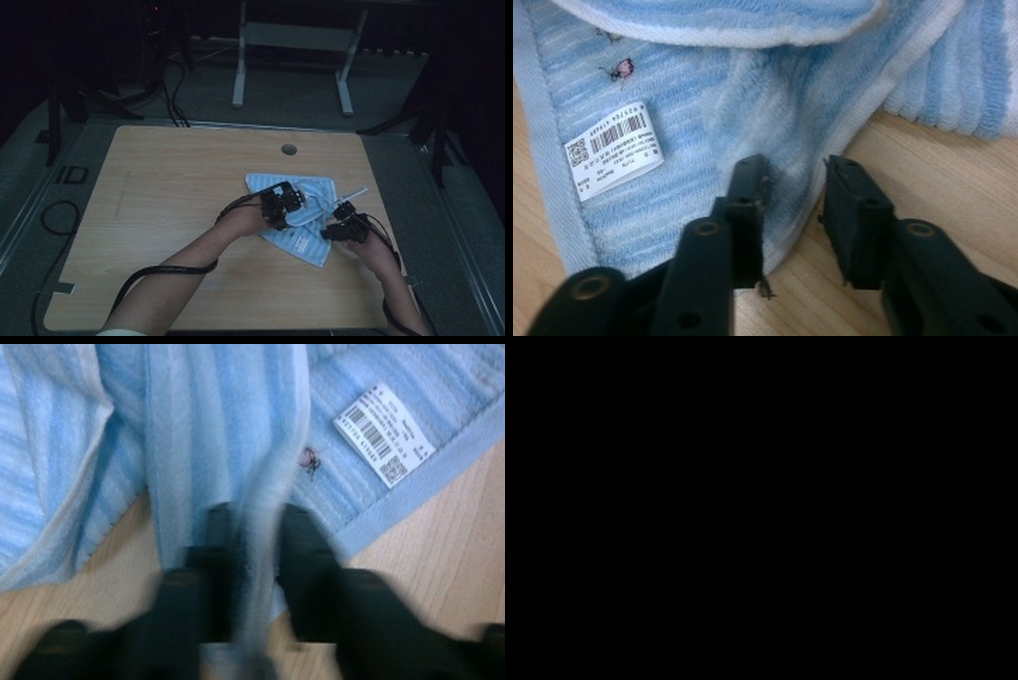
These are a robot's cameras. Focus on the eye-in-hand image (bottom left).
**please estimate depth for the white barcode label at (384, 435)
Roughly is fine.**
It's roughly 15 cm from the lens.

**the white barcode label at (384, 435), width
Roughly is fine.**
roughly 3 cm

